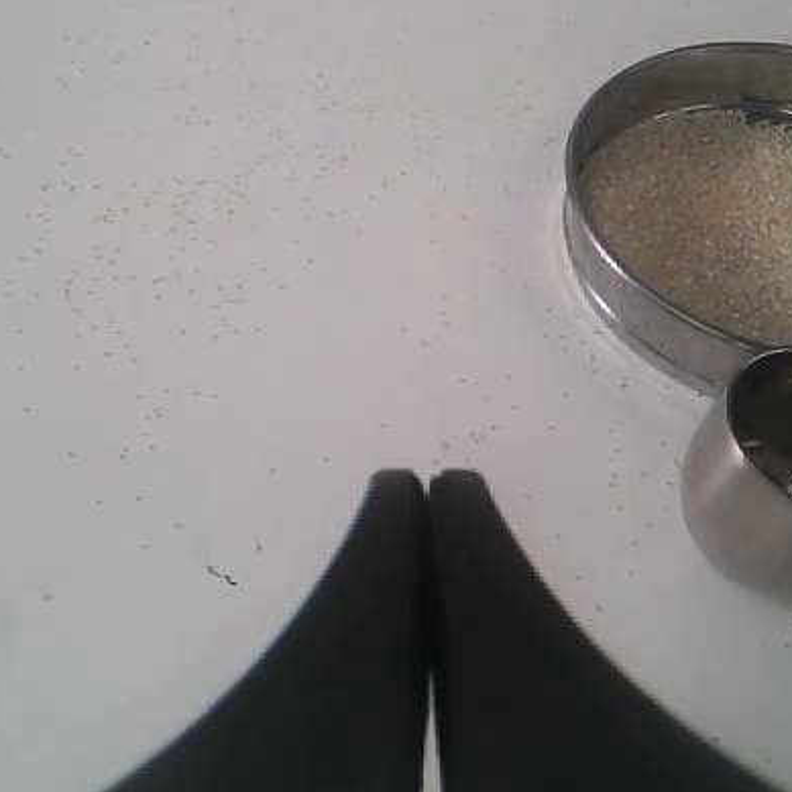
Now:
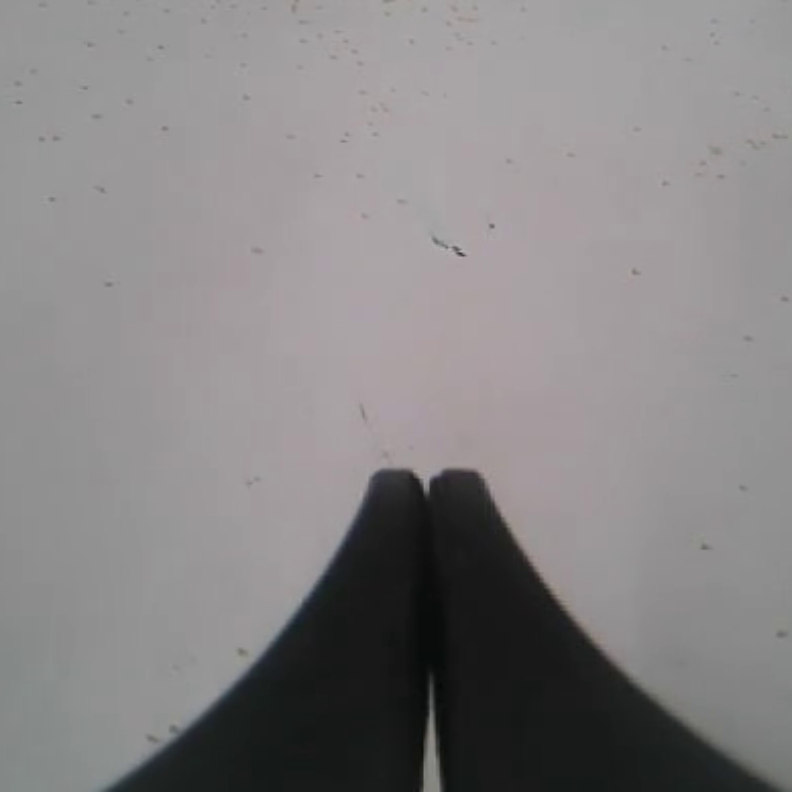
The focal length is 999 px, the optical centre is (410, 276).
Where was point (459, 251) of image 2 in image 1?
[230, 580]
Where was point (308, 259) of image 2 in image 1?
[95, 604]
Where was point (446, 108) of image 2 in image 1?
[216, 412]
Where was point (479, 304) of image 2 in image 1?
[250, 640]
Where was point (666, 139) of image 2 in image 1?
[405, 436]
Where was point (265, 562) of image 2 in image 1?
out of view
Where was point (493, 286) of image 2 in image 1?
[262, 618]
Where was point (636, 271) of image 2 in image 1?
hidden
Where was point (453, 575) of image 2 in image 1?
on the gripper
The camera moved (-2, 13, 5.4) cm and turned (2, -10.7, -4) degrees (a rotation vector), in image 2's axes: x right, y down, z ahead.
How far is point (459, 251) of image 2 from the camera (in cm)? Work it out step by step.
Same point in image 1: (230, 580)
Lens distortion: small
Without the rotation = (230, 580) rotated by (-2, 10.7, 4) degrees = (396, 606)
Parallax in y = 606 − 251 = 355 px
Pixels from centre = 606 − 276 = 330 px
Depth = (focal length × move down − pixels from centre × move ahead) / parallax = (999 × 13 − 330 × 5.4) / 355 = (12987 − 1782) / 355 = 11205 / 355 = 31.6 cm
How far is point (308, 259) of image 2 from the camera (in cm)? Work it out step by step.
Same point in image 1: (95, 604)
Lens distortion: small
Without the rotation = (95, 604) rotated by (-2, 10.7, 4) degrees = (266, 613)
Parallax in y = 613 − 259 = 354 px
Pixels from centre = 613 − 276 = 337 px
Depth = (focal length × move down − pixels from centre × move ahead) / parallax = (999 × 13 − 337 × 5.4) / 354 = (12987 − 1819.8) / 354 = 11167.2 / 354 = 31.5 cm
